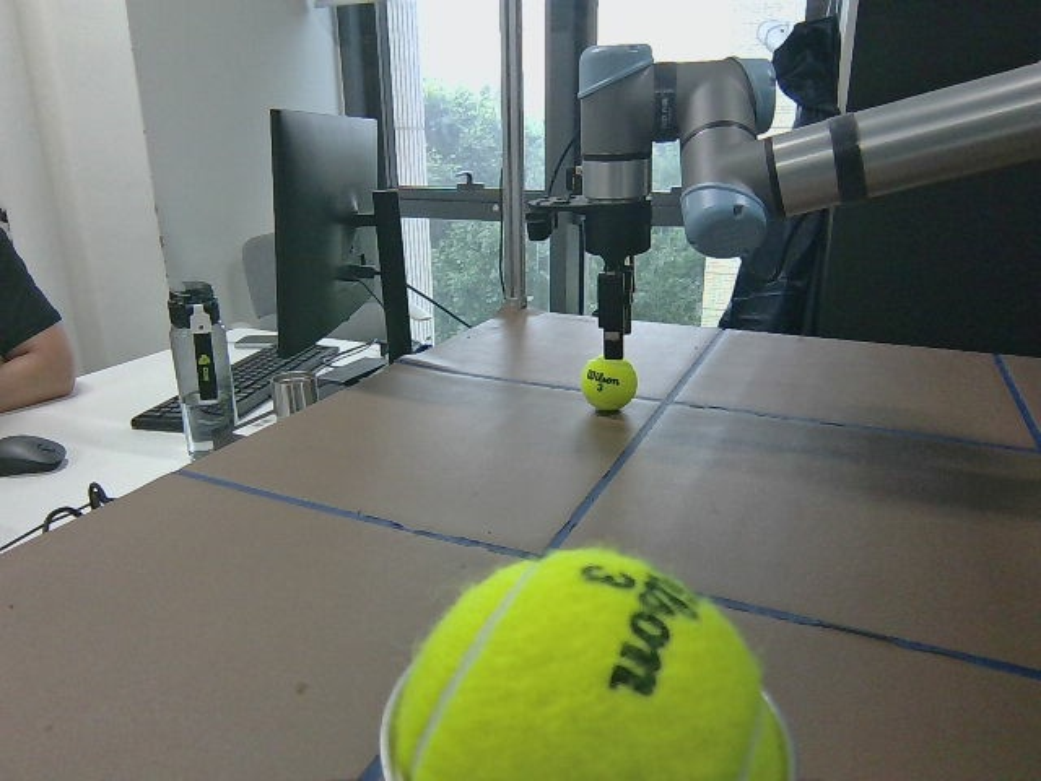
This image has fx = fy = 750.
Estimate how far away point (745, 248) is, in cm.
71.6
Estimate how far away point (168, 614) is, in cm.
53.4
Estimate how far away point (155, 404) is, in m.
1.248
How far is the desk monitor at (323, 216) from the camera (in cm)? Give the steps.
Real span ≈ 31.9 cm
Edges: (323, 114), (323, 337)
Span in the image = 337 - 114 = 223 px
Depth = focal length · real span / span in the image = 750 · 31.9 / 223 = 107.3 cm
